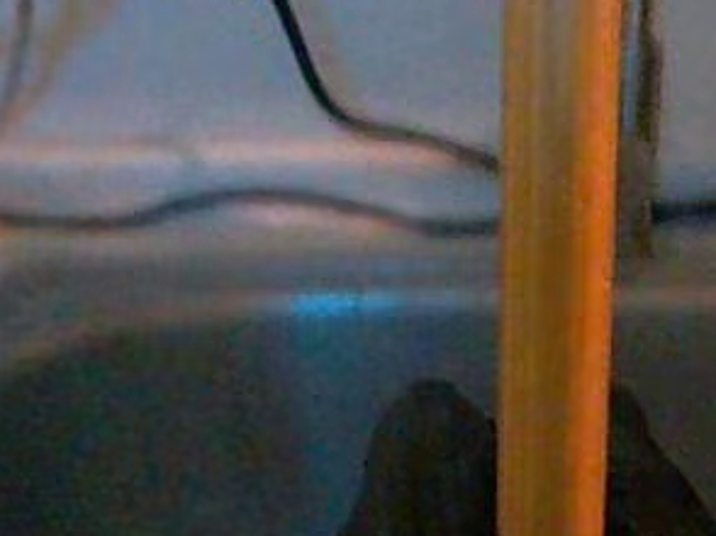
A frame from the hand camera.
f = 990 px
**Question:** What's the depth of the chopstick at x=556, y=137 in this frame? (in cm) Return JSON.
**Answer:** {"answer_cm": 6.5}

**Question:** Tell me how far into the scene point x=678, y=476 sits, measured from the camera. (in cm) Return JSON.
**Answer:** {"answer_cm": 7.5}

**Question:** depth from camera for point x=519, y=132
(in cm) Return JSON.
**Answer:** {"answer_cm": 6.6}

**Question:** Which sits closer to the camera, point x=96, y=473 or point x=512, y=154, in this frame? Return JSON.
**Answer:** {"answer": "point x=512, y=154"}

